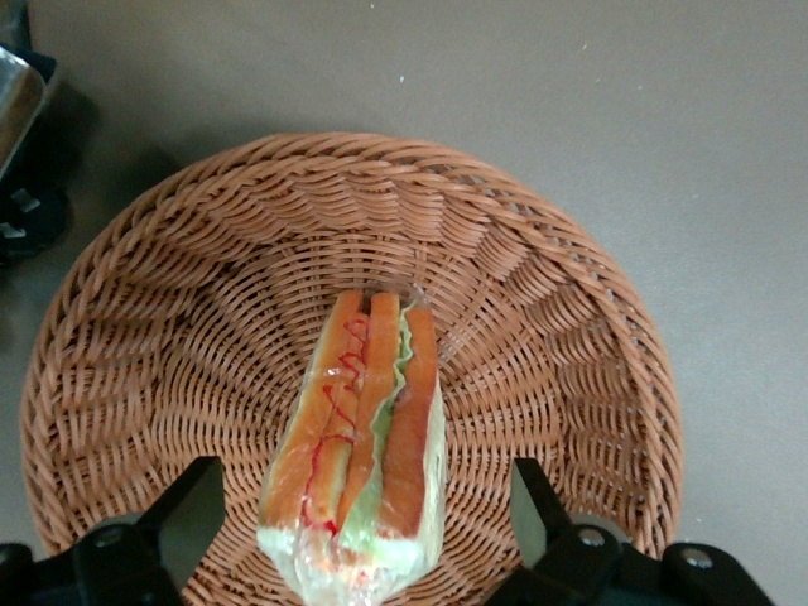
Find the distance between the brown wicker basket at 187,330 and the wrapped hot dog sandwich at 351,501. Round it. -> approx. 16 centimetres
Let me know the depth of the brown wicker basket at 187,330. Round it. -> approx. 25 centimetres
